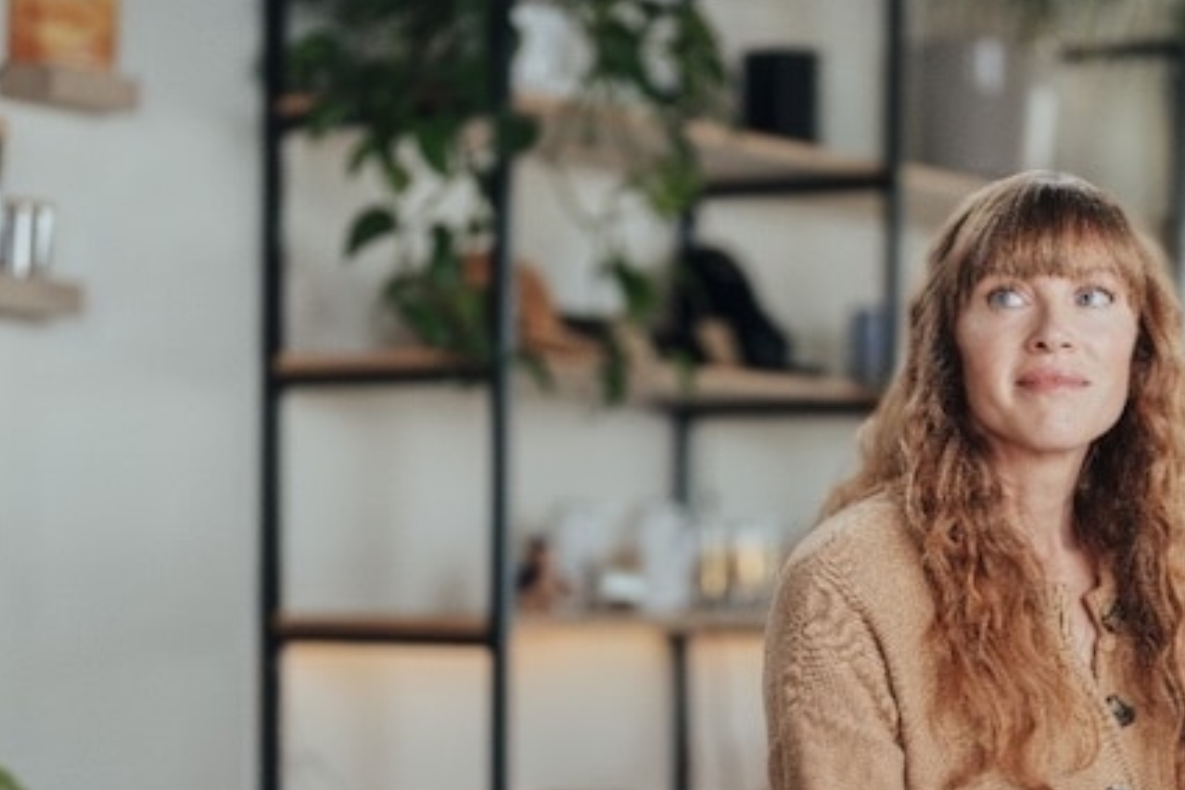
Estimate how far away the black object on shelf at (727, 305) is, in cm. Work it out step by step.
Opposite edges: (656, 344), (790, 344)
Actual span ≈ 23.8 cm
Span in pixels = 790 - 656 = 134 px
Focal length ≈ 3140 px
Depth = focal length × actual span / span in pixels = 3140 × 23.8 / 134 = 557.7 cm
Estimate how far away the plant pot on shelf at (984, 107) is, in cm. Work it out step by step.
Opposite edges: (910, 105), (1058, 105)
Actual span ≈ 28.3 cm
Span in pixels = 1058 - 910 = 148 px
Depth = focal length × actual span / span in pixels = 3140 × 28.3 / 148 = 600.4 cm
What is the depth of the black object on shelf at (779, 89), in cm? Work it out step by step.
Opposite edges: (779, 47), (779, 138)
Actual span ≈ 16.3 cm
Span in pixels = 138 - 47 = 91 px
Depth = focal length × actual span / span in pixels = 3140 × 16.3 / 91 = 562.4 cm
